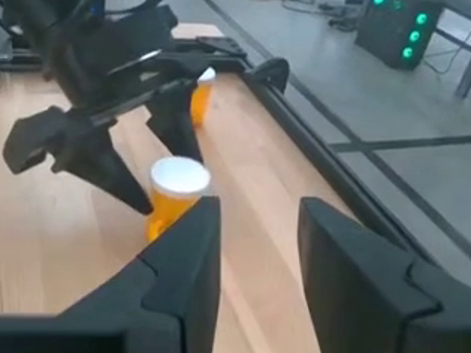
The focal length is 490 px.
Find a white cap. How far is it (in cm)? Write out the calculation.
Pixel: (180, 178)
Edge pixels: (151, 177), (210, 177)
Span in the image = 210 − 151 = 59 px
Physical span ≈ 4.4 cm
Distance from the camera = focal length × physical span ÷ span in the image = 490 × 4.4 ÷ 59 = 36.5 cm
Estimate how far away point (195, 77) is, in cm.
41.3
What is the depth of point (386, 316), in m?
0.065
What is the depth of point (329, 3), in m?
4.232
